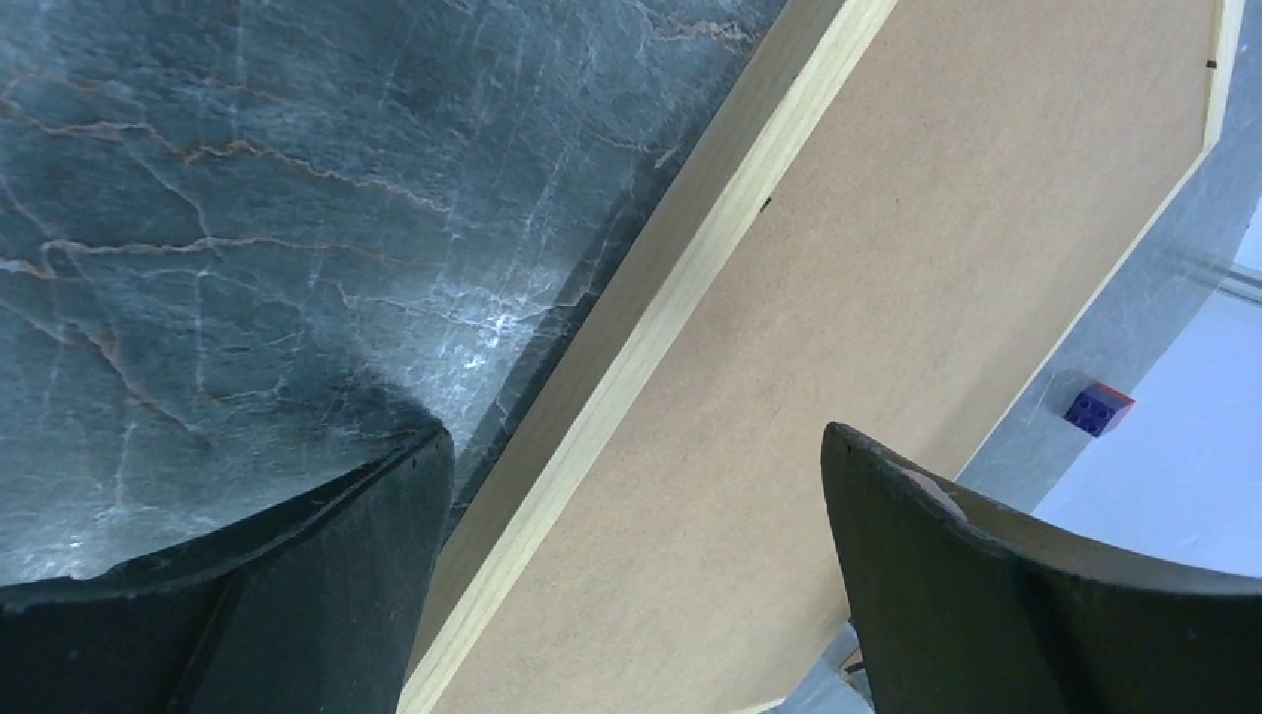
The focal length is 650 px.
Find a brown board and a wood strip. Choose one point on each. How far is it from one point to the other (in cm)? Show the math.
Brown board: at (1000, 149), depth ≈ 22.5 cm
Wood strip: at (813, 48), depth ≈ 14.1 cm
Difference in the image plane ≈ 8.9 cm
Depth difference = 22.5 - 14.1 = 8.4 cm
Total distance = √(difference in the image plane² + depth difference²) = √(8.9² + 8.4²) = 12.2 cm
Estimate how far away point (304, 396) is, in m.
0.124
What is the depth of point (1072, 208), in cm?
29.3
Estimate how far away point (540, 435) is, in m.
0.162
